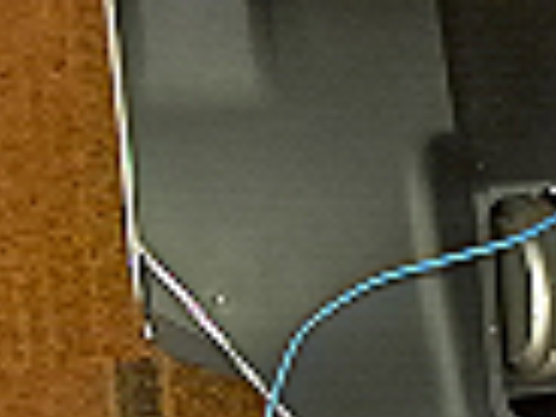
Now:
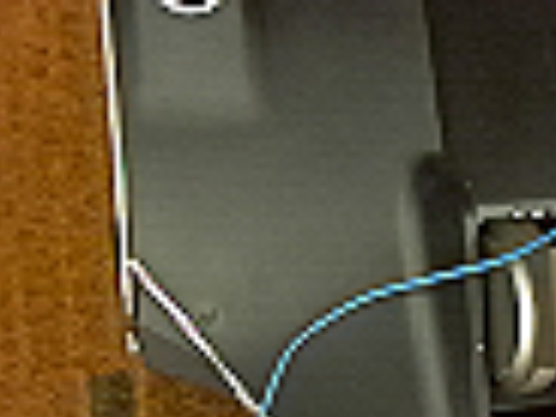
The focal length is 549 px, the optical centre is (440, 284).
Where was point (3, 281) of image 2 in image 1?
[29, 269]
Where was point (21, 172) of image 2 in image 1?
[43, 162]
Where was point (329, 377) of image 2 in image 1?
[340, 363]
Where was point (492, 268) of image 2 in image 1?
[502, 250]
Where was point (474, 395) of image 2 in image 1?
[488, 381]
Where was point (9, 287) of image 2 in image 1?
[35, 275]
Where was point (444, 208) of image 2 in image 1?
[455, 189]
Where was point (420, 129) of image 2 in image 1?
[431, 109]
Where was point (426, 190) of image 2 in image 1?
[436, 171]
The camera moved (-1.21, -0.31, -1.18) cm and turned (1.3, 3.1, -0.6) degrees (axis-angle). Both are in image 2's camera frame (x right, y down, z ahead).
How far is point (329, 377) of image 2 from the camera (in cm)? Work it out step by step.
Match in image 1: (340, 363)
Lens distortion: small
Without the rotation = (340, 363) rotated by (-1.3, -3.1, 0.6) degrees = (308, 376)
Parallax in x = 308 - 329 = -21 px
Pixels from centre = 308 - 440 = -132 px
Depth = (focal length · move right - pixels from centre · move ahead) / parallax = (549 · (-1.21) - (-132) · (-1.18)) / (-21) = (-664.29 - 155.76) / (-21) = -820.05 / (-21) = 39.0 cm
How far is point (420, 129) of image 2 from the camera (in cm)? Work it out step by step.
Match in image 1: (431, 109)
Lens distortion: small
Without the rotation = (431, 109) rotated by (-1.3, -3.1, 0.6) degrees = (403, 122)
Parallax in x = 403 - 420 = -17 px
Pixels from centre = 403 - 440 = -37 px
Depth = (focal length · move right - pixels from centre · move ahead) / parallax = (549 · (-1.21) - (-37) · (-1.18)) / (-17) = (-664.29 - 43.66) / (-17) = -707.95 / (-17) = 41.6 cm
